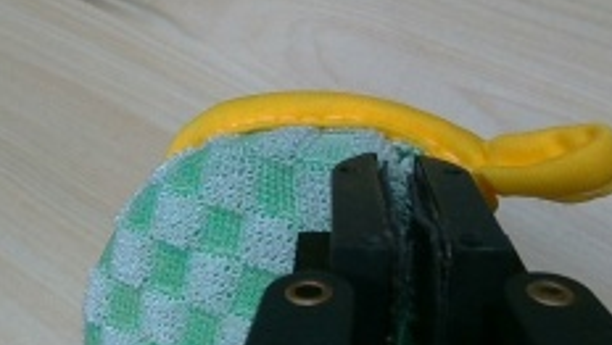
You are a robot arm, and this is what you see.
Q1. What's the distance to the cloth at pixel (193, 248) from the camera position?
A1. It's roughly 12.1 centimetres from the lens.

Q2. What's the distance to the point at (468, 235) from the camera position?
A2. It's roughly 7.7 centimetres from the lens.

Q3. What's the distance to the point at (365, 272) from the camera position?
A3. It's roughly 7.7 centimetres from the lens.

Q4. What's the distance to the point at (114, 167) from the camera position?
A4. It's roughly 25.3 centimetres from the lens.

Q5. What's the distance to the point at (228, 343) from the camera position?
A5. It's roughly 11.4 centimetres from the lens.

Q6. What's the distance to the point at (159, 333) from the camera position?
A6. It's roughly 12.3 centimetres from the lens.

